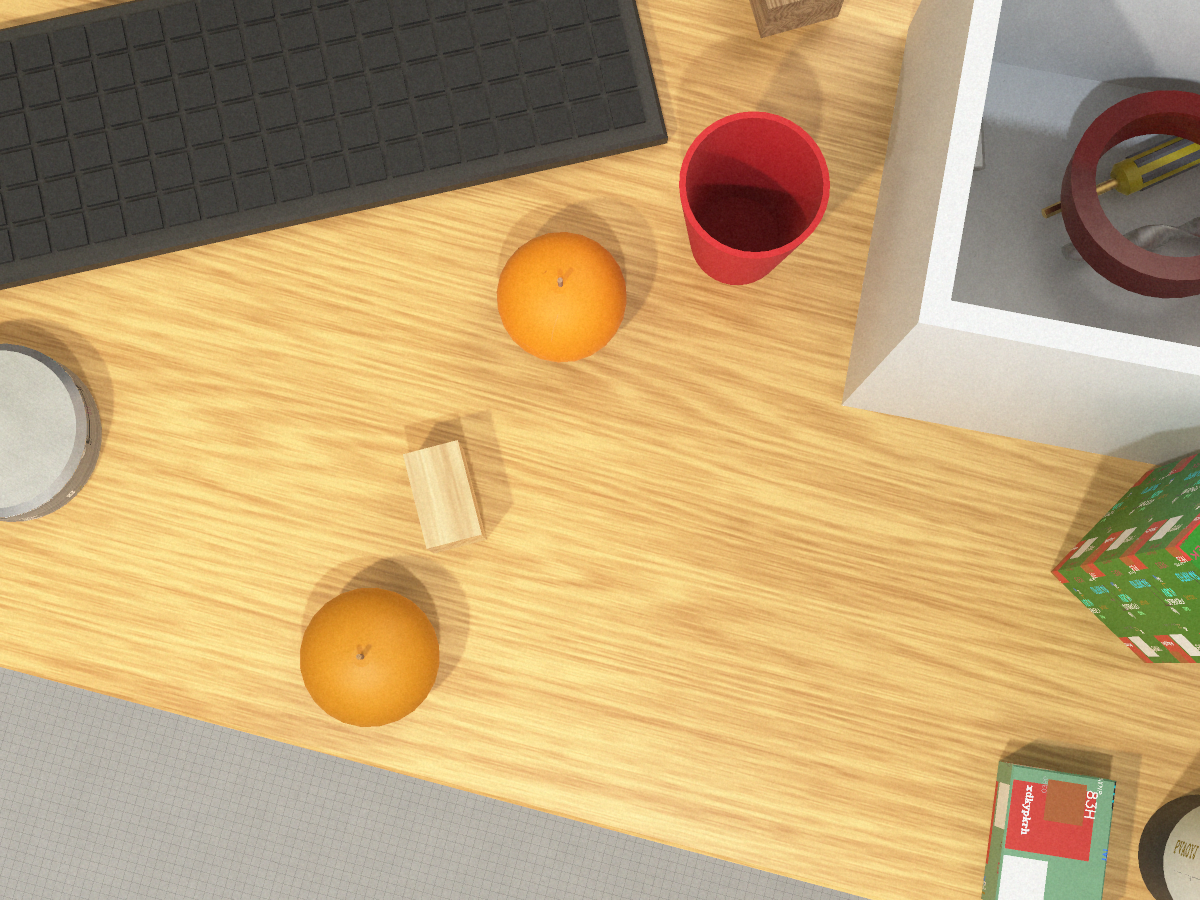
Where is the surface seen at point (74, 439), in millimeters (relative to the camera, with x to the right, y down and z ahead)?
(-253, -5, 867)

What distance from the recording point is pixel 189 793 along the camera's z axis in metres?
1.795

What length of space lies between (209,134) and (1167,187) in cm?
48.5

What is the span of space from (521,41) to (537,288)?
0.471 ft

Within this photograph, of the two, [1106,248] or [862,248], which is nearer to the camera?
[1106,248]

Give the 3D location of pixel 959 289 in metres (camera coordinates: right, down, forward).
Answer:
(0.181, -0.081, 0.909)

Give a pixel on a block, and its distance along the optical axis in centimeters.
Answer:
[444, 497], 86.2 centimeters

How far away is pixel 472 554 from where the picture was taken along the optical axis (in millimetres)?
896

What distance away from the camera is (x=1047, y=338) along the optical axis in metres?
0.685

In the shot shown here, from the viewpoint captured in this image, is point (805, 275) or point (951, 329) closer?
point (951, 329)

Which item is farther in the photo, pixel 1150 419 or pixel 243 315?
pixel 243 315

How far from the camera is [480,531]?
86.0cm

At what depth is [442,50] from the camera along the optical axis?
90.9 cm

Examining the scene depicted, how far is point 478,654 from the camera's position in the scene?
89.0cm

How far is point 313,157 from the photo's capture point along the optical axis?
90.4 cm

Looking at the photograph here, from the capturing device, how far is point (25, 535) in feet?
2.942

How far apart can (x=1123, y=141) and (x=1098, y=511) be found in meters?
0.190

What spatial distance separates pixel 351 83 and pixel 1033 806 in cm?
48.6
